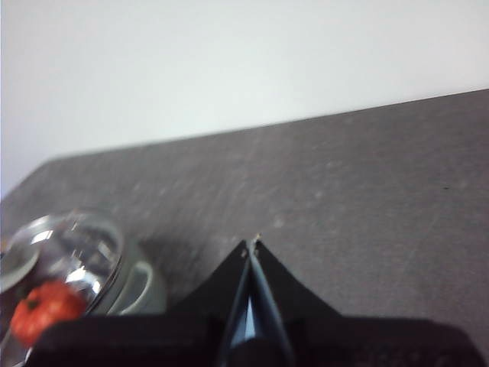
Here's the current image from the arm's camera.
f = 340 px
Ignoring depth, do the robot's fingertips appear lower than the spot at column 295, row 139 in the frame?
Yes.

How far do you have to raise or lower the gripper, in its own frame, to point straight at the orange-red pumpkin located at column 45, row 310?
204 mm down.

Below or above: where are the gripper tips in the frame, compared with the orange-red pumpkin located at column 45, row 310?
Above.

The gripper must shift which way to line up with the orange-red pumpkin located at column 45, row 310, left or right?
Left.

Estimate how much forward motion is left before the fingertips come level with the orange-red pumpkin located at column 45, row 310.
Around 198 mm.

